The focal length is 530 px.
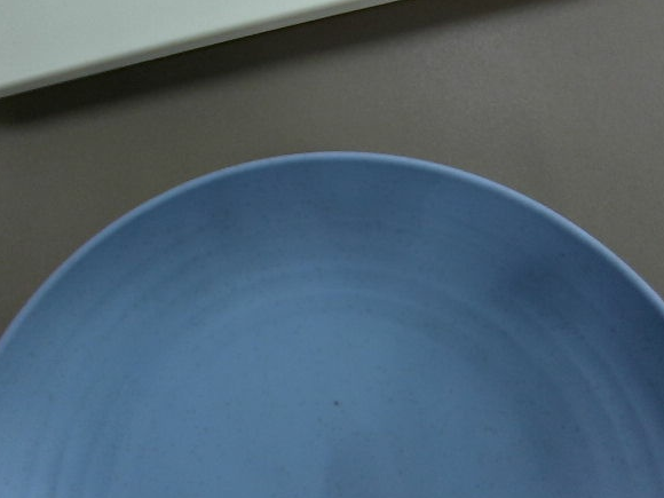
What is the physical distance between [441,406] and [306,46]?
5.32 inches

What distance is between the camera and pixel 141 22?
0.203 meters

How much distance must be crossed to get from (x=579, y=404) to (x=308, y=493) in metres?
0.086

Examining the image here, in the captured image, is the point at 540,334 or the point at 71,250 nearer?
the point at 540,334

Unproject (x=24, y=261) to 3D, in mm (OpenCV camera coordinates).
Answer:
(-111, 5, 190)

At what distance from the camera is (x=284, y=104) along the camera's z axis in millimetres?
193

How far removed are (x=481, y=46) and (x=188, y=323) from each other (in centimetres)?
14.0

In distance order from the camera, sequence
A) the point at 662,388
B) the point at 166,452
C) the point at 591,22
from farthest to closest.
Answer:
the point at 591,22, the point at 166,452, the point at 662,388

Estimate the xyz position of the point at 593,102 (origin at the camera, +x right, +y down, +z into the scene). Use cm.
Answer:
(9.0, -5.0, 18.3)

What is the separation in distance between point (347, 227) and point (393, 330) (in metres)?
0.036

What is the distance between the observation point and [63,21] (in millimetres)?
206

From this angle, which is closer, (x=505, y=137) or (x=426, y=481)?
(x=426, y=481)

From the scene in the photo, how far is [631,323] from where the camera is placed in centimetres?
14.6

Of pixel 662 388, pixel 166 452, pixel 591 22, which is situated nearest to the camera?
pixel 662 388

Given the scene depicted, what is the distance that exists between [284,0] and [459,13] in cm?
6.5

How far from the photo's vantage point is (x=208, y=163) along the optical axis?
191mm

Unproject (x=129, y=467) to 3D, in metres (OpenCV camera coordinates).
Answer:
(-0.064, 0.069, 0.166)

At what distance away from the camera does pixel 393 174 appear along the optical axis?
0.509ft

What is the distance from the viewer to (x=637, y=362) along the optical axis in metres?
0.147

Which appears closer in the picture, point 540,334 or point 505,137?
point 540,334

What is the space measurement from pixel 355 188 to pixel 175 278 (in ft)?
0.207

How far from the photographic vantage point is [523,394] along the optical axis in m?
0.162

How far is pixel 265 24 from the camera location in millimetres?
191
